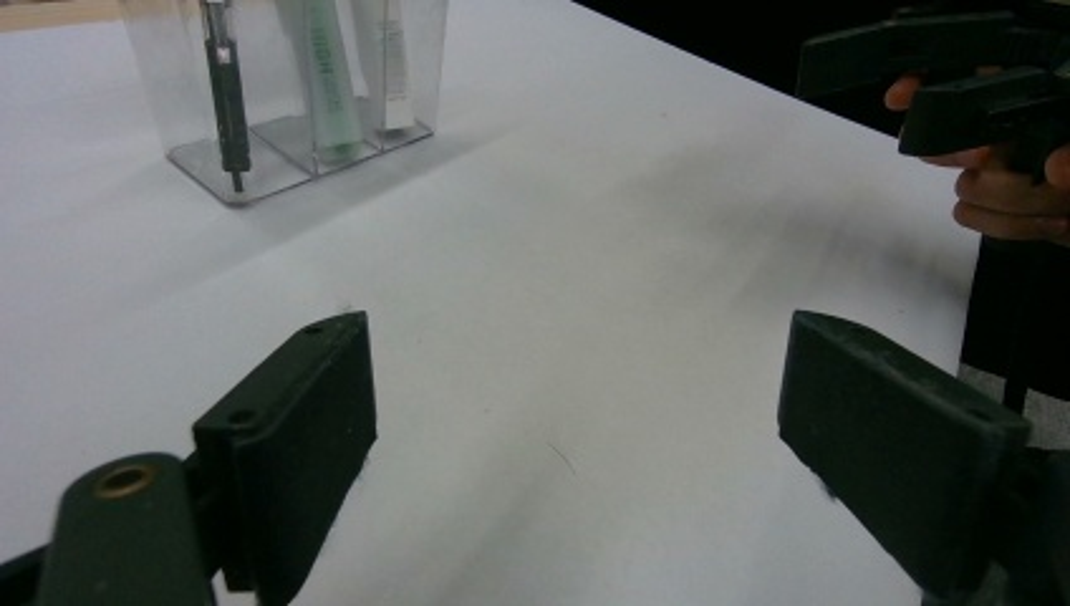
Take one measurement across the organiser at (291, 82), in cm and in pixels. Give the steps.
True span: about 13.3 cm
Edges: (150, 102), (437, 102)
Span in the image = 437 - 150 = 287 px
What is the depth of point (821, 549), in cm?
17.7
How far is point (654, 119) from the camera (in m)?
0.40
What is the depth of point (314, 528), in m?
0.08
